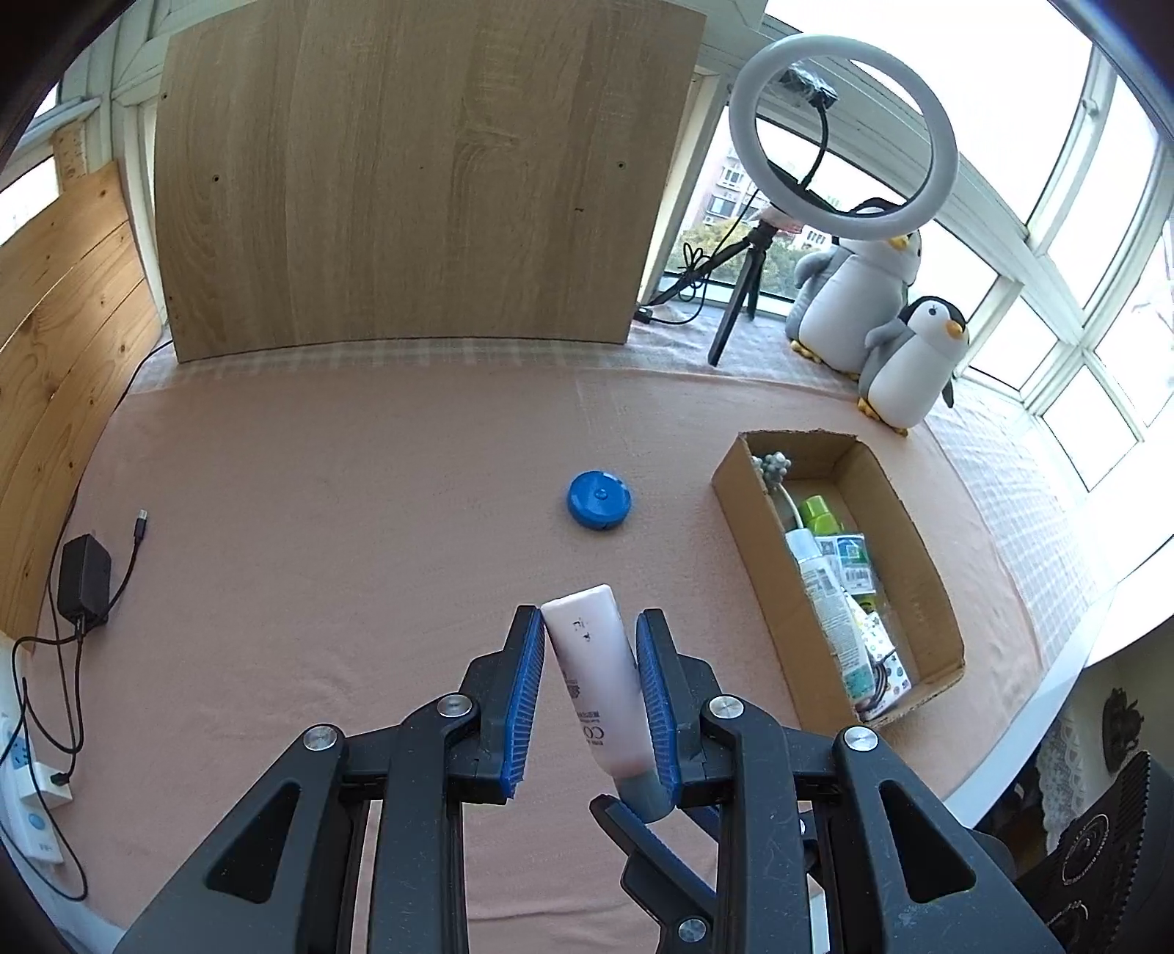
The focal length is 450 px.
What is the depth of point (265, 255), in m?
0.320
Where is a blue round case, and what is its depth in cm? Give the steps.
Pixel: (600, 500)
Edge pixels: (567, 490), (629, 511)
Span in the image = sqrt((629 - 567)^2 + (511 - 490)^2) = 65 px
Physical span ≈ 5.2 cm
Depth = focal length * physical span / span in the image = 450 * 5.2 / 65 = 36.0 cm
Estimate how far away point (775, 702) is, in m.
0.295
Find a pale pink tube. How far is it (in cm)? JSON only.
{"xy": [595, 661], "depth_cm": 11.7}
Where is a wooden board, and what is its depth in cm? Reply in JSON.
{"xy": [412, 177], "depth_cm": 32.0}
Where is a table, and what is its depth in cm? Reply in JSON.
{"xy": [309, 529], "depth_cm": 29.4}
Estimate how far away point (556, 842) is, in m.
0.214
